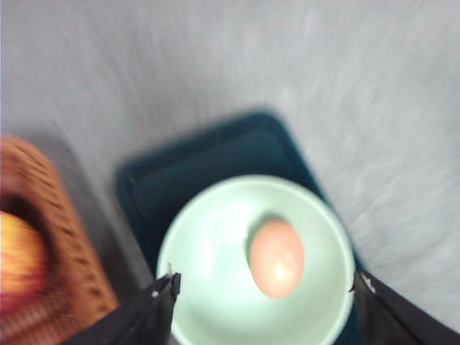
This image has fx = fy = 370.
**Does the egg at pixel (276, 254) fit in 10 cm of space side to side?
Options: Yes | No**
Yes

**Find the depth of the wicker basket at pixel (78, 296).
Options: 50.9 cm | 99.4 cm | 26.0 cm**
26.0 cm

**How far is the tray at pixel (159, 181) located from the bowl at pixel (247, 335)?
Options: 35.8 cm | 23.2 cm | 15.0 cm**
15.0 cm

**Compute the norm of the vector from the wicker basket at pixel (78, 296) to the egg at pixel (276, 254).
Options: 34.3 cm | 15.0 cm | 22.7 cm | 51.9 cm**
15.0 cm

